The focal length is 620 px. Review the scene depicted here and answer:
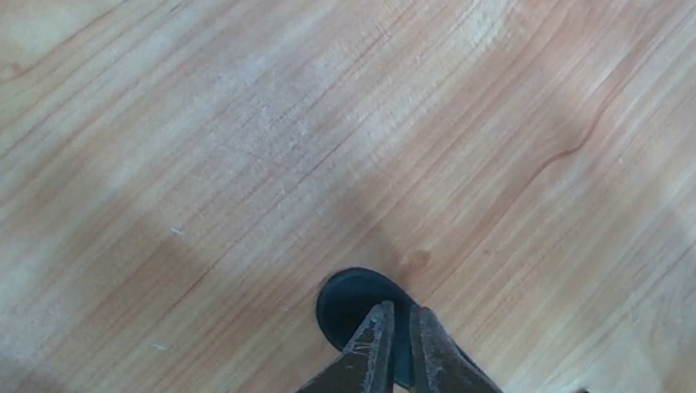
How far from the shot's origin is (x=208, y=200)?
136 mm

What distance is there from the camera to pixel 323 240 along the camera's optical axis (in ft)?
0.480

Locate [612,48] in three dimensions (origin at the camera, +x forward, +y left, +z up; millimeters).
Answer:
(170, -75, 42)

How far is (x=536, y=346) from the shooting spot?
17.3cm

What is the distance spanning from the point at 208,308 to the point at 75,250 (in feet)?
0.096

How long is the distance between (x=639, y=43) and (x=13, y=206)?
0.163m

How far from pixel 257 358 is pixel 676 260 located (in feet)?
0.451

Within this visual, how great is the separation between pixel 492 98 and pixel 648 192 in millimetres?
64

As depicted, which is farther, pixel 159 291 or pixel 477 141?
pixel 477 141

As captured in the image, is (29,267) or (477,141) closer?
(29,267)

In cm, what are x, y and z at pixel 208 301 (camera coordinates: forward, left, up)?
(13.9, 3.1, -2.4)

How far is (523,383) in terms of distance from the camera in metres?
0.173

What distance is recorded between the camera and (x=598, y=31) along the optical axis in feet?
0.551

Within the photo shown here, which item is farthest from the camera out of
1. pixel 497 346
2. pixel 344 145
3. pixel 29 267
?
pixel 497 346

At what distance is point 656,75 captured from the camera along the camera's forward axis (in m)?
0.177

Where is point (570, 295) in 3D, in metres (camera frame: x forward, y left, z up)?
(0.176, -0.066, -0.030)

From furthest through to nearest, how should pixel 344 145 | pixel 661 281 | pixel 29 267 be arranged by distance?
pixel 661 281, pixel 344 145, pixel 29 267

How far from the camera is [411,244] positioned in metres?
0.155

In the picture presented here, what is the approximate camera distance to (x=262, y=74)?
137 millimetres

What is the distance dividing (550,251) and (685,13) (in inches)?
3.27

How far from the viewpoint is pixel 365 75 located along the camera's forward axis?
0.146 meters

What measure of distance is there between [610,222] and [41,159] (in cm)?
14.8

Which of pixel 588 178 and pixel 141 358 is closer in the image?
pixel 141 358
